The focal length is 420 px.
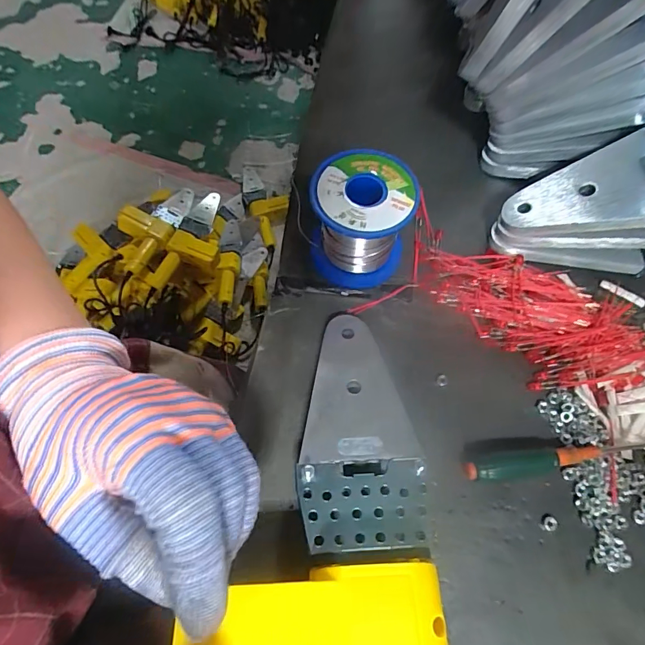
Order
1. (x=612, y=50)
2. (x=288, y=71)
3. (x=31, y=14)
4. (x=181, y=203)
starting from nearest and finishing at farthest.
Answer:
(x=612, y=50) < (x=181, y=203) < (x=288, y=71) < (x=31, y=14)

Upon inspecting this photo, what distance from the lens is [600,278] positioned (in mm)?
299

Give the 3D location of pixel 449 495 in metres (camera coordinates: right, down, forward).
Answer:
(0.073, 0.099, 0.241)

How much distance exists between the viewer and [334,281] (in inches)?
11.71

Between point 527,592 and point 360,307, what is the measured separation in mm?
185

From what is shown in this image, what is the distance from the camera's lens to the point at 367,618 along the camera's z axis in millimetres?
173

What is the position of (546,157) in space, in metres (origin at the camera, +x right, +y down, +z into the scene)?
(0.168, -0.124, 0.317)

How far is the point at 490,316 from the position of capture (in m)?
0.285

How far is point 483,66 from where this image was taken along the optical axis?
0.883 ft

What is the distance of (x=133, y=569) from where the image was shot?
163 millimetres

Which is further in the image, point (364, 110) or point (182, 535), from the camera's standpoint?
point (364, 110)

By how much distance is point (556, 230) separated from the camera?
0.909 ft

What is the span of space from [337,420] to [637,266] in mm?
230

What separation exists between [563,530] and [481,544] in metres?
0.047

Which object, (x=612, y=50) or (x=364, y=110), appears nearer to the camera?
(x=612, y=50)

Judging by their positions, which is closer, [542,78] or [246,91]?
[542,78]

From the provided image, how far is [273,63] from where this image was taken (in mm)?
1639

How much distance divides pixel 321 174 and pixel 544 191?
14.9cm

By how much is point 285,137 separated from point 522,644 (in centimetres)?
145.5

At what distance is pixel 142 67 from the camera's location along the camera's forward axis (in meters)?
1.728

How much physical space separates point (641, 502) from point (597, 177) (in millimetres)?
198

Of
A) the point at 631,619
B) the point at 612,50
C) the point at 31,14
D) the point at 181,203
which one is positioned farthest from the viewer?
the point at 31,14

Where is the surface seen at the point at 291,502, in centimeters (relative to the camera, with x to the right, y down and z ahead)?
(-1.8, 10.2, 24.0)
